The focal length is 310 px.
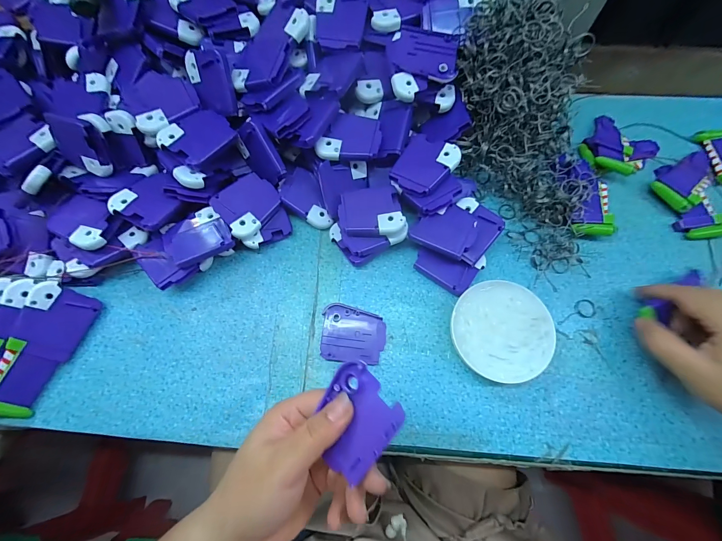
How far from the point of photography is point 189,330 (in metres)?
0.313

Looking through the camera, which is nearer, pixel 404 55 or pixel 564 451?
pixel 564 451

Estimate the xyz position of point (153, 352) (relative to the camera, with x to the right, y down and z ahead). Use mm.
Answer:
(-203, 81, 308)

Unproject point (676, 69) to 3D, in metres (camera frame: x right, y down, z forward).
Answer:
(0.360, -0.230, 0.359)

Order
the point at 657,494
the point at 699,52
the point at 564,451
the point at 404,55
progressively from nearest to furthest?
the point at 564,451 → the point at 404,55 → the point at 699,52 → the point at 657,494

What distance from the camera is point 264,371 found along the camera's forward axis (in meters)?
0.300

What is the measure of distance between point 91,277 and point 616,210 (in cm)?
56.0

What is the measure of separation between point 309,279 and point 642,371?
0.327m

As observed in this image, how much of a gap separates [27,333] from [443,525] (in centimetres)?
45.8

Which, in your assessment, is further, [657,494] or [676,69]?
[657,494]

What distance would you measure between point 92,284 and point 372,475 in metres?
0.332

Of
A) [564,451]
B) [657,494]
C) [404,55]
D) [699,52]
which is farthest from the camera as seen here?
[657,494]

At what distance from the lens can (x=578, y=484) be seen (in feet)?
2.456

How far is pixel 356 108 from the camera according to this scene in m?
0.345

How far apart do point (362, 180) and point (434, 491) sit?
0.358 meters

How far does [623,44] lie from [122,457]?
1274 millimetres

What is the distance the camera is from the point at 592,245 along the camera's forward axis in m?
0.332

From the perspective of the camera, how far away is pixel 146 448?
2.925 ft

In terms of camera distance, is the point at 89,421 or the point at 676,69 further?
the point at 676,69

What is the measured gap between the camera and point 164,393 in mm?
296

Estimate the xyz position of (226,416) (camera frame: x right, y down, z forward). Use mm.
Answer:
(-123, 133, 288)

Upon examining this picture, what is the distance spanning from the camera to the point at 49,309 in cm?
29.1

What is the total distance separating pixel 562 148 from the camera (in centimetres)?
33.5
